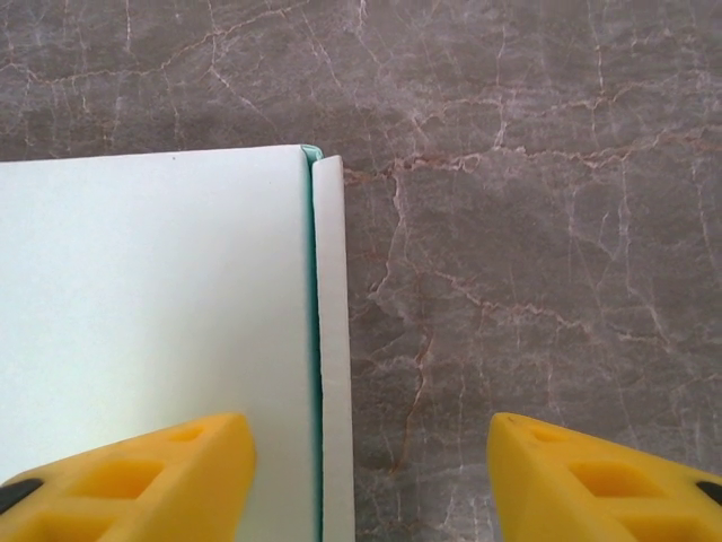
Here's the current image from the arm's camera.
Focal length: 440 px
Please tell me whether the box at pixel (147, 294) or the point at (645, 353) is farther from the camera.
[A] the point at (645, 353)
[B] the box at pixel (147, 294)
A
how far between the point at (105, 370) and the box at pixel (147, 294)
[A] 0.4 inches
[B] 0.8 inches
B
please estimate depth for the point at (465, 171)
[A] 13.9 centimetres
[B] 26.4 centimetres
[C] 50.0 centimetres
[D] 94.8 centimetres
A
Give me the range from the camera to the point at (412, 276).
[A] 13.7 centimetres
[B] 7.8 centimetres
A
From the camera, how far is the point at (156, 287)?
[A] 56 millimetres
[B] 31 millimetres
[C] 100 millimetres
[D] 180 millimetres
C
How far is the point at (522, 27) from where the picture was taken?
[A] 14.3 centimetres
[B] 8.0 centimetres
A
